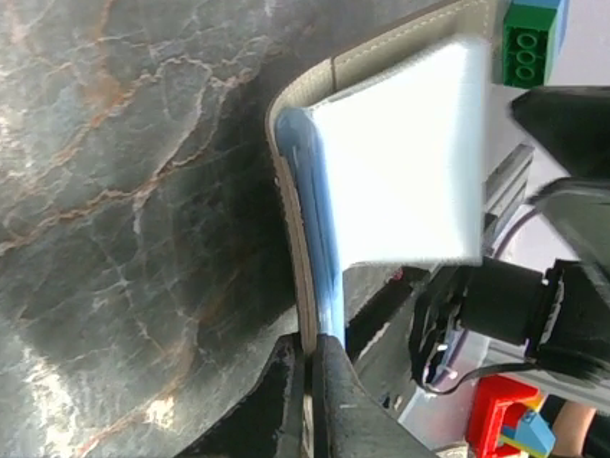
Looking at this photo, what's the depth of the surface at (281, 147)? 0.174 meters
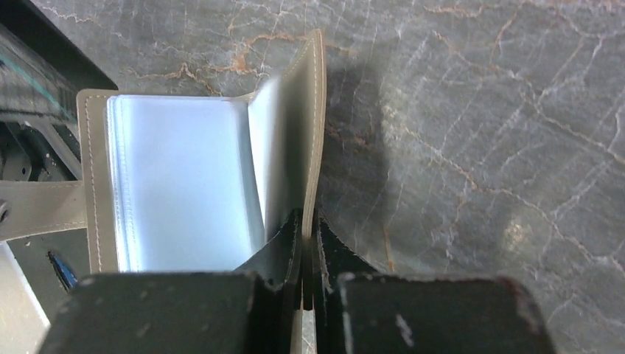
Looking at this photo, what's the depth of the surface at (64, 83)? 0.140 meters
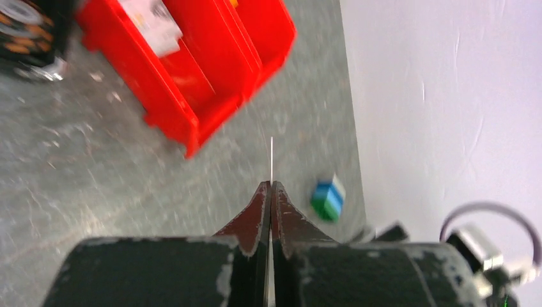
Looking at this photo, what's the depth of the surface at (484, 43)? 0.573 meters
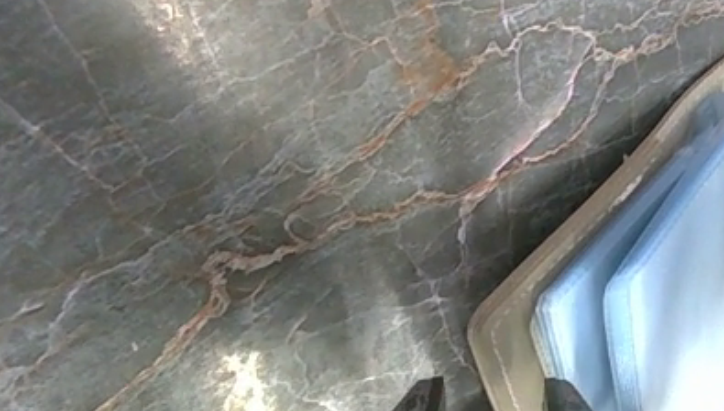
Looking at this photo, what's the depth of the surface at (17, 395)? 0.122 meters
